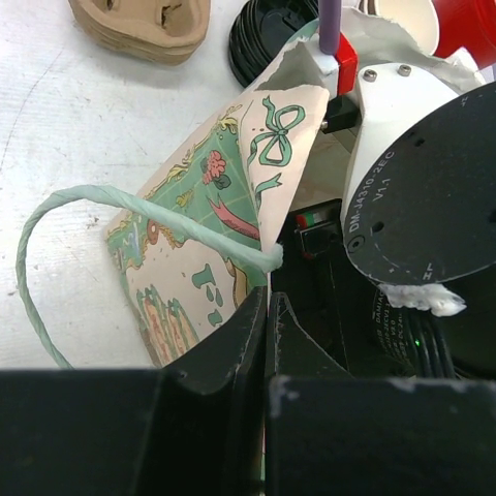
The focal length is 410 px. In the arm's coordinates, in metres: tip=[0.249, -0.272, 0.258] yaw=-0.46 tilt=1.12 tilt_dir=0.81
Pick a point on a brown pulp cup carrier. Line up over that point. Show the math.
Brown pulp cup carrier: at (121, 26)
Where the gripper would land: (134, 304)
Gap right in the picture ≈ -0.038 m
Gap up in the picture ≈ 0.205 m
Picture right, in the arm's axes = (cos(yaw), sin(yaw)) = (cos(-0.46), sin(-0.46)) = (0.896, -0.444)
Picture up, in the arm's axes = (-sin(yaw), cos(yaw)) = (0.444, 0.896)
Move = gap right · picture right + gap up · picture up = -0.038 · (0.896, -0.444) + 0.205 · (0.444, 0.896) = (0.057, 0.201) m
New position = tip + move = (0.249, -0.272) + (0.057, 0.201) = (0.306, -0.071) m
Distance to move = √(0.057² + 0.201²) = 0.209 m
Lined up before moving (within 0.02 m)? 0.209 ≥ 0.02, so no
